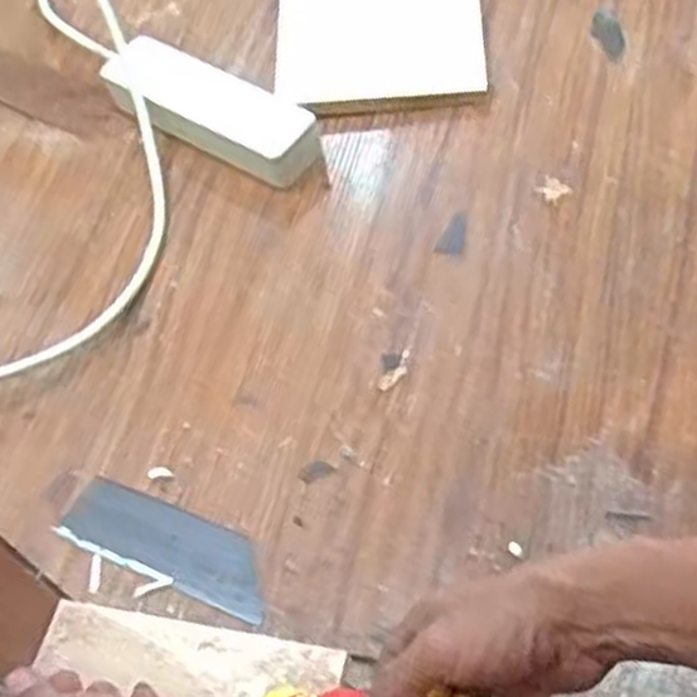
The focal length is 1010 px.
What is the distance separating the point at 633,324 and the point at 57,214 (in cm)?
47.9

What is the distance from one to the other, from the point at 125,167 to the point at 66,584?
37.3 cm

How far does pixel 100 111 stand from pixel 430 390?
1.372 feet

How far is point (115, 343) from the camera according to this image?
0.782m

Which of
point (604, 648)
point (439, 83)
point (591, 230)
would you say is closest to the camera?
point (604, 648)

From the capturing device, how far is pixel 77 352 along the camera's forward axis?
778mm

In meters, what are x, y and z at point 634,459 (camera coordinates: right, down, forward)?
(0.192, 0.074, 0.663)

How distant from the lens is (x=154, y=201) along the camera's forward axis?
0.857 metres

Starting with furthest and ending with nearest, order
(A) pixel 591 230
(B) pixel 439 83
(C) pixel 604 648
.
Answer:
(B) pixel 439 83, (A) pixel 591 230, (C) pixel 604 648

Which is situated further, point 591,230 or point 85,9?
point 85,9

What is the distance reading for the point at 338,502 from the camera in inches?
26.77

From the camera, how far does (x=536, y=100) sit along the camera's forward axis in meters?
0.854

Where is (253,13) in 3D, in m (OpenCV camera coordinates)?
(-0.085, -0.308, 0.968)

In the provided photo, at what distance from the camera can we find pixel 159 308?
799mm

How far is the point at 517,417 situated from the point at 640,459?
0.295 feet

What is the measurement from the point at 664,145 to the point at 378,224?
243mm

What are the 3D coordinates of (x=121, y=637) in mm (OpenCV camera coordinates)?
(-133, 170, 600)

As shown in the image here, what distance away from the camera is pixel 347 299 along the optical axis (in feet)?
2.544

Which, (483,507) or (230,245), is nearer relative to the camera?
(483,507)

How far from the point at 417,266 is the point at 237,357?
153 millimetres

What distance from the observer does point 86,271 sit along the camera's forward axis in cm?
83.1

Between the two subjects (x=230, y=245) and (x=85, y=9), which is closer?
(x=230, y=245)

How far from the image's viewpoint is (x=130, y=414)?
742mm
